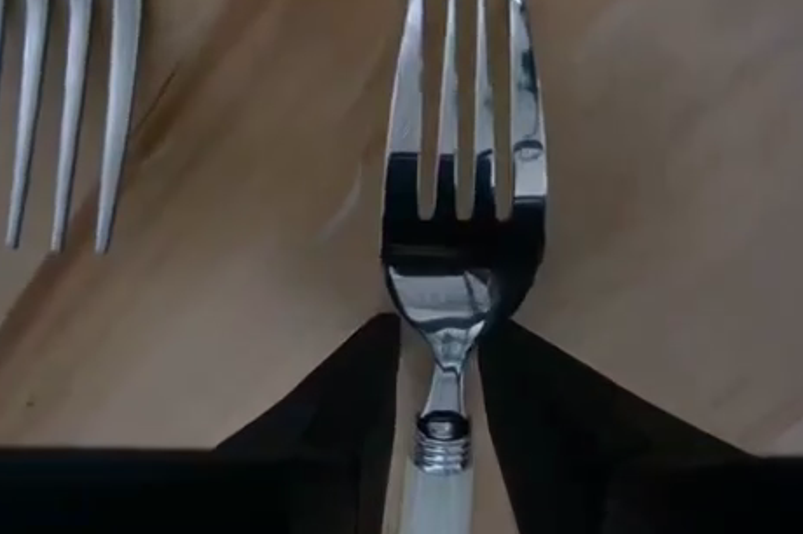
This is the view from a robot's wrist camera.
[request] Alignment to the white handle, two components please: lateral and vertical. A rough figure will do.
[reply] Left: 0 cm and down: 2 cm
[request] Please give the horizontal and the vertical move that line up the jaws with the fork @ (461, 264). A rough figure will do.
[reply] Right: 0 cm and up: 2 cm
